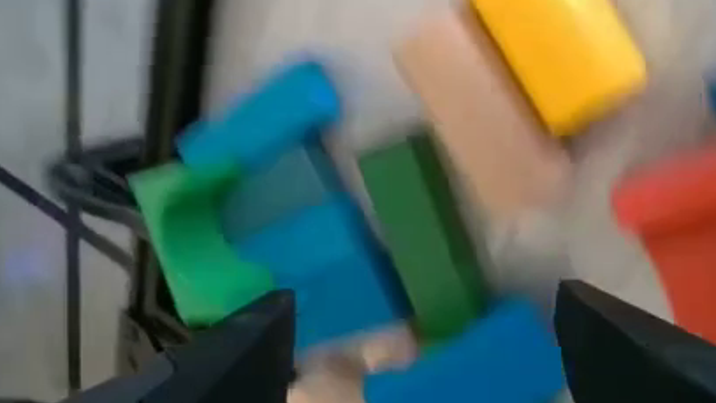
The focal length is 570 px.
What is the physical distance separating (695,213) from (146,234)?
0.210 meters

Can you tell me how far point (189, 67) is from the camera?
244 millimetres

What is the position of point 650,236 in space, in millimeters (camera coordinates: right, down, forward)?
(79, 10, 152)

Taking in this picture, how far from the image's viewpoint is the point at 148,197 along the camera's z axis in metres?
0.222

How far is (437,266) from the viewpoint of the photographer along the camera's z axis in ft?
0.630

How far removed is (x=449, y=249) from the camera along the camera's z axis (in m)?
0.189

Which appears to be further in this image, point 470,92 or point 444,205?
point 444,205

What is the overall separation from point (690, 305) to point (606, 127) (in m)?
0.056

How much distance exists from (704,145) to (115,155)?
0.245 m

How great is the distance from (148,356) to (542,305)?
0.206 meters

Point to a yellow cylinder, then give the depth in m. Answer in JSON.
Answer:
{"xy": [544, 11], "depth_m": 0.147}

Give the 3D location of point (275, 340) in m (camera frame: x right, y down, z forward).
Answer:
(-0.013, 0.022, 0.088)

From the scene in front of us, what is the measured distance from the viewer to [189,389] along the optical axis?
6.4 centimetres

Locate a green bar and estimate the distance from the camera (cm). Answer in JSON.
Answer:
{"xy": [421, 240], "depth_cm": 19.3}

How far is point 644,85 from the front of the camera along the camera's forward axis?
0.162 m

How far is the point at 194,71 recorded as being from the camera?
9.68 inches

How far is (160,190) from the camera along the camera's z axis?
22.2 cm

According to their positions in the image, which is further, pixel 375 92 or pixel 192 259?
pixel 192 259
